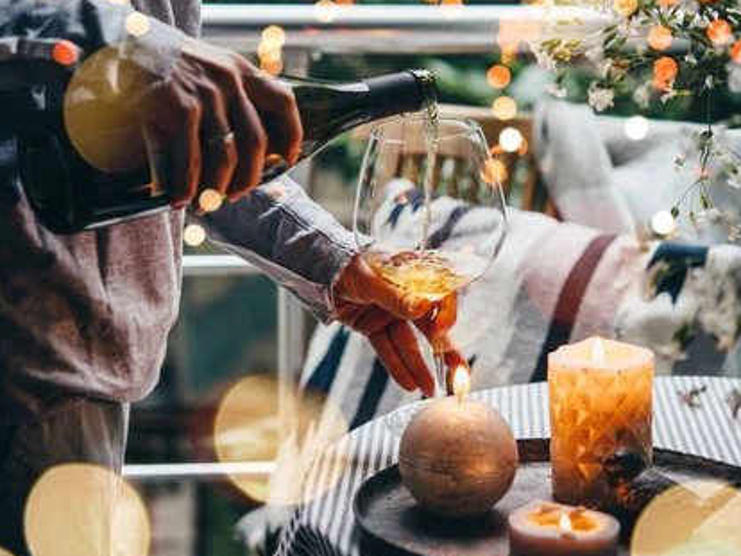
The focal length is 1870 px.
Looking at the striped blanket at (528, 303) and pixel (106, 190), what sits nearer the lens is pixel (106, 190).
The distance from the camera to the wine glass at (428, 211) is 4.2 ft.
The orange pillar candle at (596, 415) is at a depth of 4.1 ft.
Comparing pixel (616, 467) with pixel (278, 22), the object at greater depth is pixel (278, 22).
